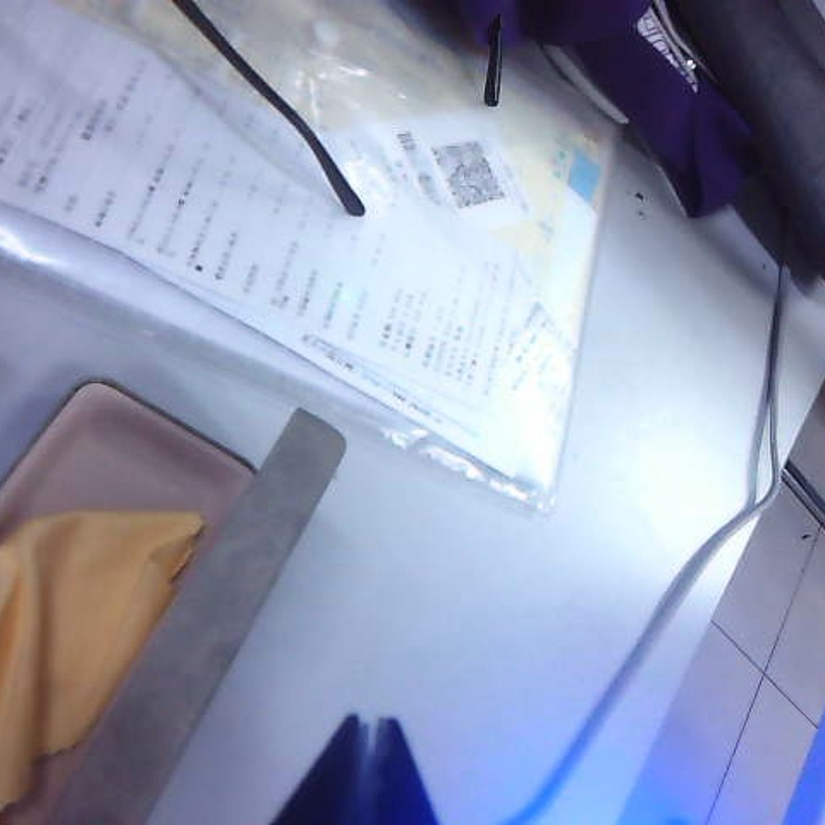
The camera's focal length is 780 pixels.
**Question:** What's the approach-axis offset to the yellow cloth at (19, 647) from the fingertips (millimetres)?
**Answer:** 93 mm in the pointing direction.

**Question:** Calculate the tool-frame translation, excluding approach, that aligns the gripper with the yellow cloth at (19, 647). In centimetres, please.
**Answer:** Move the gripper 11.0 cm left and 8.3 cm down.

